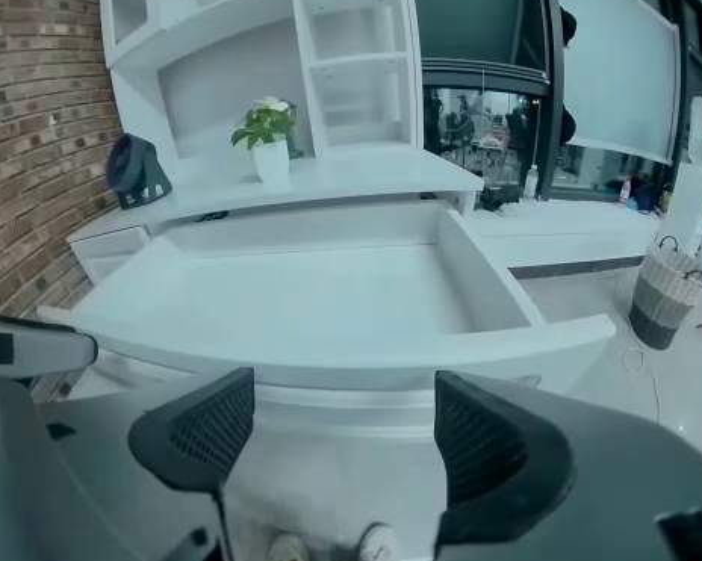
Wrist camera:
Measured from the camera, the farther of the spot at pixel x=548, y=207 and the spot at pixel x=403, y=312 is the spot at pixel x=548, y=207.
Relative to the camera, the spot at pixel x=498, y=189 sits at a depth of 102.8 centimeters.
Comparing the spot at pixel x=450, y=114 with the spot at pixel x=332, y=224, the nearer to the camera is the spot at pixel x=332, y=224.
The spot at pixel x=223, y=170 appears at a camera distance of 68.4 centimeters.
